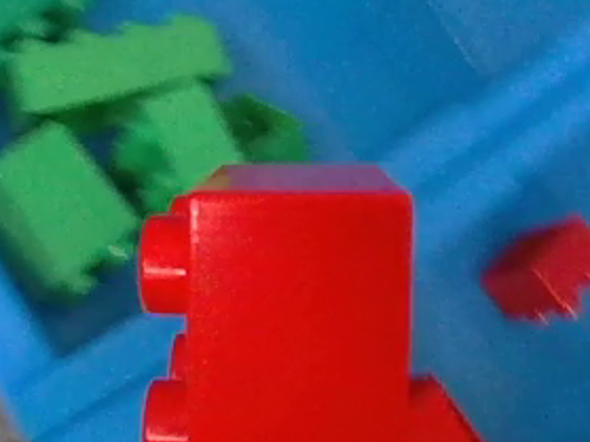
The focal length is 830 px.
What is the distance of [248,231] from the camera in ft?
0.203

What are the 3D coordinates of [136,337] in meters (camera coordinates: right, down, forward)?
(-0.032, 0.023, 0.167)

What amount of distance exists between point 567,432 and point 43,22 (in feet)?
0.766

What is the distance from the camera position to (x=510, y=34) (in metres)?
0.313

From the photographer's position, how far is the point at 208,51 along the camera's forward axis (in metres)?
0.256

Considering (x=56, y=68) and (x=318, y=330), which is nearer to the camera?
(x=318, y=330)

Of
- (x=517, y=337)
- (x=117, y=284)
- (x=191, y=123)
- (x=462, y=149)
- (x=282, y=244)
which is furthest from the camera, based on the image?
(x=517, y=337)

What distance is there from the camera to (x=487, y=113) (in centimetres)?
19.3

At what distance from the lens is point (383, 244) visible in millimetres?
62

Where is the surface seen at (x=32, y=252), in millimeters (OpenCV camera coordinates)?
(-71, 9, 220)

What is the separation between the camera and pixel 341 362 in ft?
0.209

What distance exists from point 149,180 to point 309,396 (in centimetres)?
18.1

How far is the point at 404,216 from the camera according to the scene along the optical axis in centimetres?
6.2

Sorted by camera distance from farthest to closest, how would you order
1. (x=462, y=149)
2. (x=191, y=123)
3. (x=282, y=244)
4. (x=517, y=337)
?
(x=517, y=337)
(x=191, y=123)
(x=462, y=149)
(x=282, y=244)

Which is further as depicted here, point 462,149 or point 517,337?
point 517,337

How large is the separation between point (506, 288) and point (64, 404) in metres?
0.177

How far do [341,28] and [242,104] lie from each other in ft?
0.219

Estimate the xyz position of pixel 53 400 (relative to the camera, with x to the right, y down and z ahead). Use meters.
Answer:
(-0.054, 0.040, 0.183)

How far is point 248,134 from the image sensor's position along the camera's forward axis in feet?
0.857

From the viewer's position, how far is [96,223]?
22.9 centimetres

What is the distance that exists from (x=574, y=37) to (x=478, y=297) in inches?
4.94

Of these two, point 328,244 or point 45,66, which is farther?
point 45,66

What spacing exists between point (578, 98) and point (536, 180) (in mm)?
130
